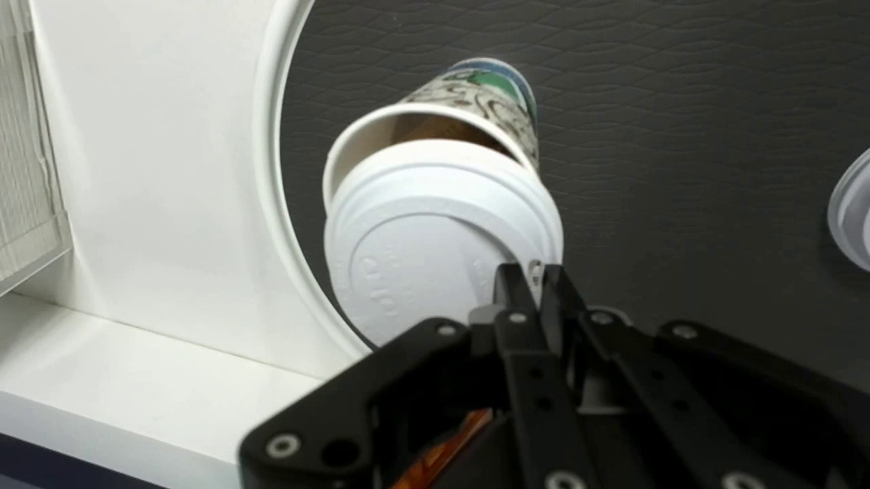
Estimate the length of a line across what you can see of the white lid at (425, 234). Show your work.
Actual size ≈ 8.3 cm
Edges: (327, 260), (552, 201)
Size in pixels = sqrt((552 - 327)^2 + (260 - 201)^2) = 233 px
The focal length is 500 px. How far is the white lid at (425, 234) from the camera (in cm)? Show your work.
Distance = focal length * actual size / size in pixels = 500 * 8.3 / 233 = 17.8 cm
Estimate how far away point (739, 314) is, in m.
0.31
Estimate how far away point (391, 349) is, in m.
0.11
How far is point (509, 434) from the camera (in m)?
0.09
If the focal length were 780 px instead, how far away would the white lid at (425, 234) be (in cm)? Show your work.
Distance = focal length * actual size / size in pixels = 780 * 8.3 / 233 = 27.8 cm
